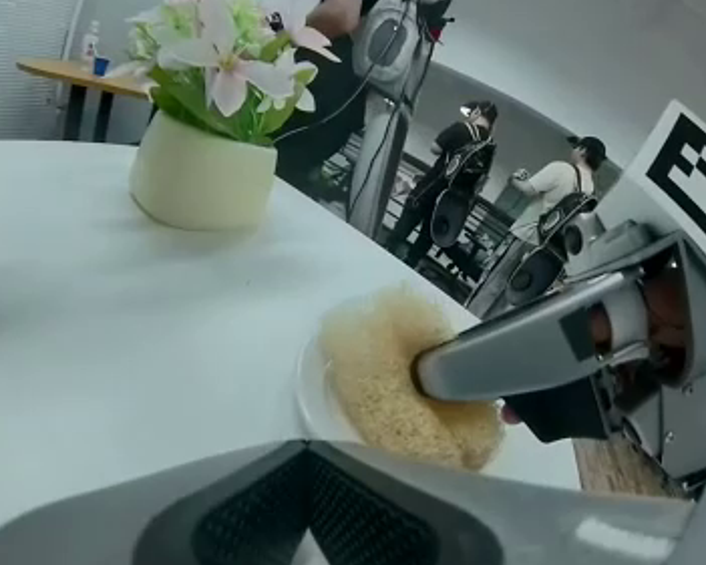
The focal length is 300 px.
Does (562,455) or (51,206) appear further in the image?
(562,455)

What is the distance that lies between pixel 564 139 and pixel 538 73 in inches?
26.02

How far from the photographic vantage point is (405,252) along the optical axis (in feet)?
8.791

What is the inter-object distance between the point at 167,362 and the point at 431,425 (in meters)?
0.125

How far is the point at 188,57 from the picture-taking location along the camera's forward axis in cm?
12.1

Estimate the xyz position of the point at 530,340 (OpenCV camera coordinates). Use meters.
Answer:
(0.070, 0.022, 0.114)

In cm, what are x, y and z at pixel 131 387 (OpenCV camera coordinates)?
(-8.7, 4.2, 9.7)

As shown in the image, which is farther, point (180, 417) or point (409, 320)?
point (409, 320)

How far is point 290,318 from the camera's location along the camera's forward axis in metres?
0.194

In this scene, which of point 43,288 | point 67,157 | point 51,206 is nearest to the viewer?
point 43,288

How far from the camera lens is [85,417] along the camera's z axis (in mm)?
77

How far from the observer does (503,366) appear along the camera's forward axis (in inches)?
4.66

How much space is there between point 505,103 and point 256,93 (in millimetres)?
3401

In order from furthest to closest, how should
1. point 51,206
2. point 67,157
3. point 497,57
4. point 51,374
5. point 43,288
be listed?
point 497,57, point 67,157, point 51,206, point 43,288, point 51,374

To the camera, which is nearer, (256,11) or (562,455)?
(256,11)

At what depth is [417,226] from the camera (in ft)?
8.133

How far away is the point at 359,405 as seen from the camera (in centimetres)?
14.3

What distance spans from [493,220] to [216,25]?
9.689ft

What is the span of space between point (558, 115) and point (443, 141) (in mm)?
1322

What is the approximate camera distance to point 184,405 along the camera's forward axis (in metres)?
0.106

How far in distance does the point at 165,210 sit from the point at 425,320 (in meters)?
0.195

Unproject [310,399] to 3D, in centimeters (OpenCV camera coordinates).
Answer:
(-2.0, 5.7, 14.2)

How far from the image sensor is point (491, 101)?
9.024 feet
